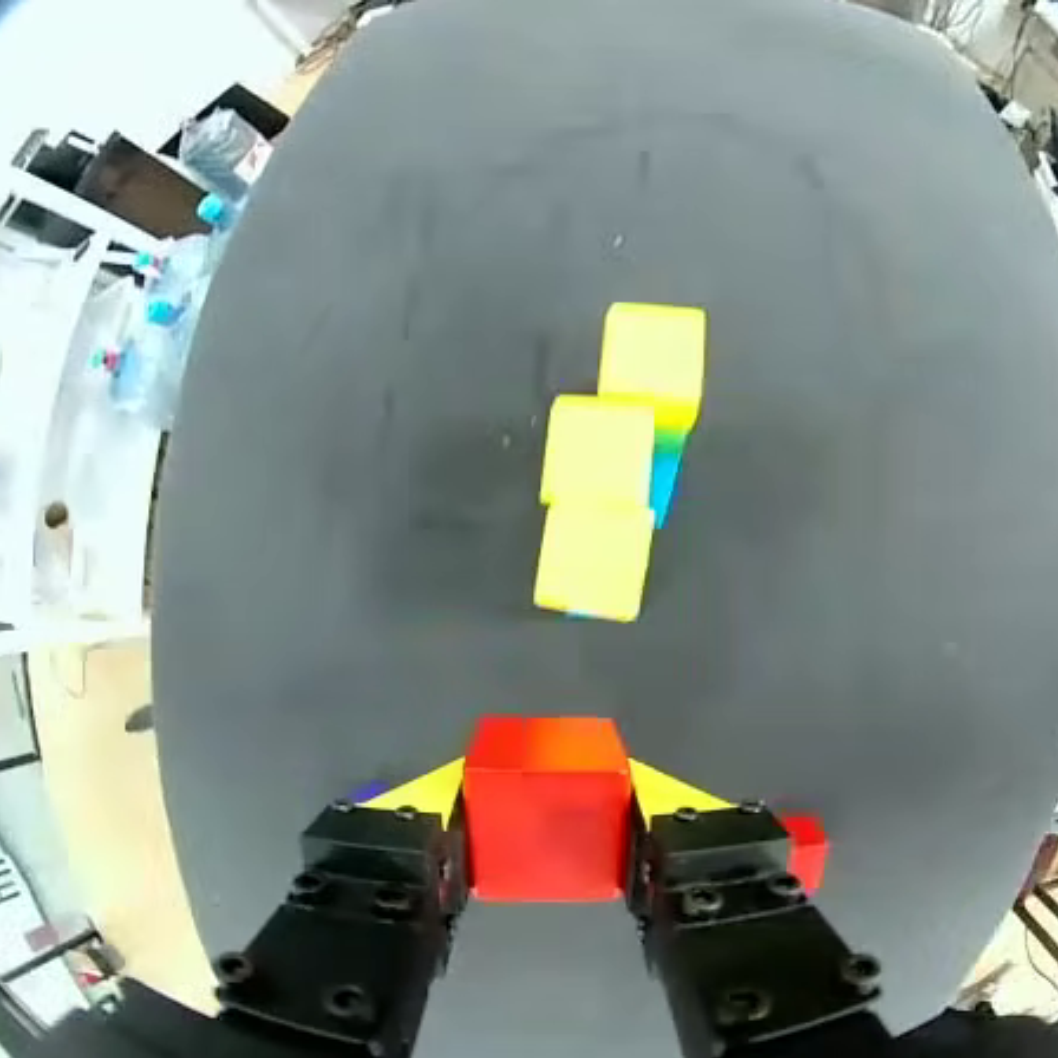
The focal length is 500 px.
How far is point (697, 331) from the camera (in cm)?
13.5
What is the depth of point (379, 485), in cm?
25.7
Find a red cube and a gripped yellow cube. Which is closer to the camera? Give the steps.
Red cube: pixel (546, 778), depth ≈ 8.7 cm
Gripped yellow cube: pixel (598, 449), depth ≈ 14.2 cm
Compare the depths: 8.7 < 14.2
Closer to the camera: red cube
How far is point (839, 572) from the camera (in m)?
0.207
